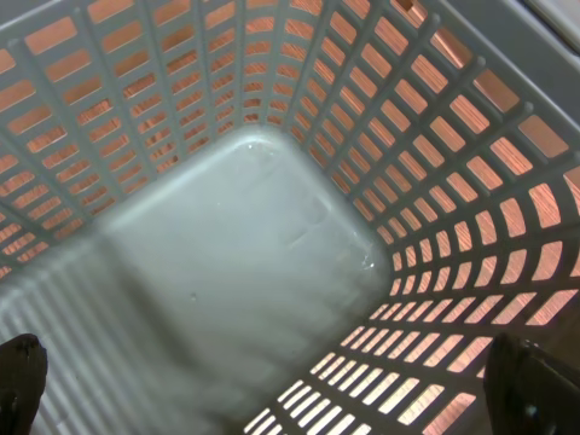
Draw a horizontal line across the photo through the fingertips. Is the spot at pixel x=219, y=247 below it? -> No.
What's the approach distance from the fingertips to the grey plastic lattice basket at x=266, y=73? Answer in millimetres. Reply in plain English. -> Along the tool axis, the grey plastic lattice basket at x=266, y=73 sits beyond the tool tip by 293 millimetres.
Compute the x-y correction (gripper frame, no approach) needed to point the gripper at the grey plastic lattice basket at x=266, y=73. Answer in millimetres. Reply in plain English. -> Aligning the claw with the grey plastic lattice basket at x=266, y=73 in gripper coordinates takes 10 millimetres right and 36 millimetres up.
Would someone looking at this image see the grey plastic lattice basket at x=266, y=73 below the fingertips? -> No.
